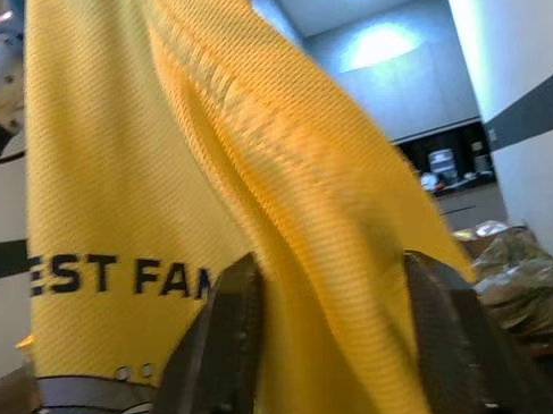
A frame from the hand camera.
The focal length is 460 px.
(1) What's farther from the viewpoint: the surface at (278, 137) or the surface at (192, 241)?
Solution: The surface at (192, 241)
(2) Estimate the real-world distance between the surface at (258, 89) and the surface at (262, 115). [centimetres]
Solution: 0.7 cm
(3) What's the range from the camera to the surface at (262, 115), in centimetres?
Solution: 10.6 cm
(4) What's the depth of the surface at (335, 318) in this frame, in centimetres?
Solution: 9.7 cm
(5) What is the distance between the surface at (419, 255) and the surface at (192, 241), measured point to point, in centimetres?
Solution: 6.2 cm
